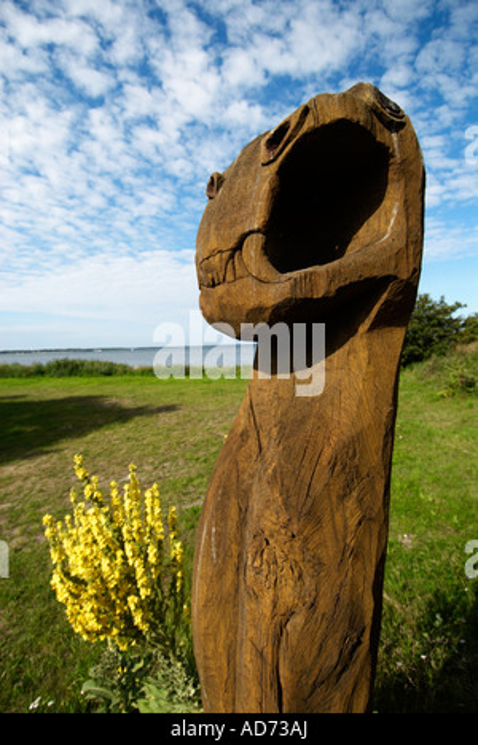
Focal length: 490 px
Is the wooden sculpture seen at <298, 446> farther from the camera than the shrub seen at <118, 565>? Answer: nope
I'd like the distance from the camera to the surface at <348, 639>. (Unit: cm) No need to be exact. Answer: 118 cm
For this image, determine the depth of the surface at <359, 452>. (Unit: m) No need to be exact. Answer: 1.20 m
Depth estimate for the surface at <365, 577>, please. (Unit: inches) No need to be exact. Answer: 47 in
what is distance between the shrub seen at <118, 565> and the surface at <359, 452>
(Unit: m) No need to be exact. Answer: 1.17 m
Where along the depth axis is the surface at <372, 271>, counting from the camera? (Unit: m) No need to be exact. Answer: 1.16 m
